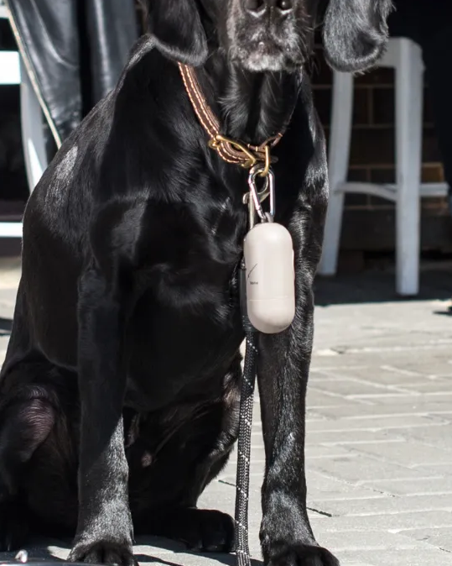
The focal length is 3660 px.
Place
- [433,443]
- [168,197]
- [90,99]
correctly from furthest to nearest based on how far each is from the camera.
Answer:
[90,99] → [433,443] → [168,197]

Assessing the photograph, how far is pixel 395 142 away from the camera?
48.3 feet

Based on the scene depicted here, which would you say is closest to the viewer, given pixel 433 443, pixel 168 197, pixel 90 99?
pixel 168 197

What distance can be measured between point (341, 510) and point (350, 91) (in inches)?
273

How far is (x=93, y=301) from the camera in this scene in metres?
6.34

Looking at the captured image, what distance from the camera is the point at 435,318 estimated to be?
12.5 m

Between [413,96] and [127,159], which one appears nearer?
[127,159]

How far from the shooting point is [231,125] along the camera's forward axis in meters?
6.31

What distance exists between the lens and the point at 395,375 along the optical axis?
34.5 feet

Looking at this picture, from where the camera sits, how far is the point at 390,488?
304 inches

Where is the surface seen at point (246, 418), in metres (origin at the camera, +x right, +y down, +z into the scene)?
(0.03, 0.23, 6.17)

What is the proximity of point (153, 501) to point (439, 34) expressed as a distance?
5.95 metres

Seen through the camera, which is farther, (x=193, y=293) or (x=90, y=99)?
(x=90, y=99)

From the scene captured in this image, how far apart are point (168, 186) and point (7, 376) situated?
3.01 feet

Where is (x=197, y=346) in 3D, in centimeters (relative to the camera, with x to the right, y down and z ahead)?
(-5, 11, 656)

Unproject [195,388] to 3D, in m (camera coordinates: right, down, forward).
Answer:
(-0.06, 0.19, 6.76)

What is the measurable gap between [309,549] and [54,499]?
31.0 inches

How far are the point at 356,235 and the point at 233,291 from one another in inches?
335

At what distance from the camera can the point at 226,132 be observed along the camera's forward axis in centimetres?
629

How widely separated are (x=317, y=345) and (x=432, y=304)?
1.78m

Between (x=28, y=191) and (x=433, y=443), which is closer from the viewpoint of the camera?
(x=433, y=443)

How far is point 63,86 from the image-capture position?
1150 cm

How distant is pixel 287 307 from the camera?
5894 mm
